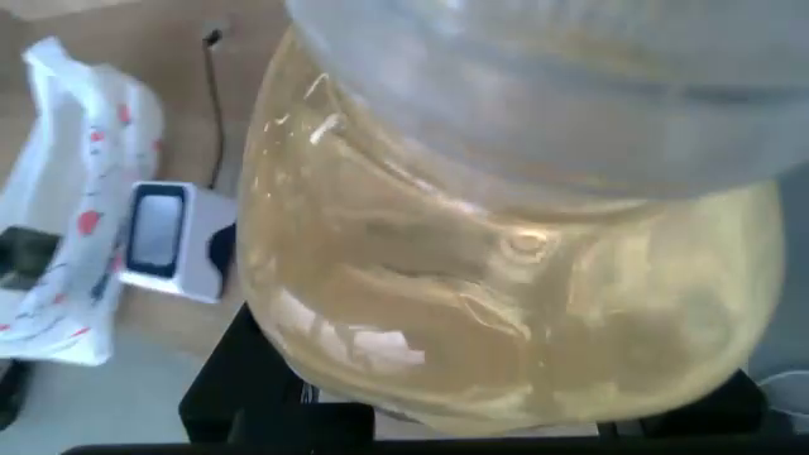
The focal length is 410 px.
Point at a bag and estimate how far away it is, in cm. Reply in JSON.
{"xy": [91, 149], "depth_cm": 43.7}
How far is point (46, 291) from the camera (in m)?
0.411
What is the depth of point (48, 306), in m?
0.424
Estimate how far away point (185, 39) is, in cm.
63.0
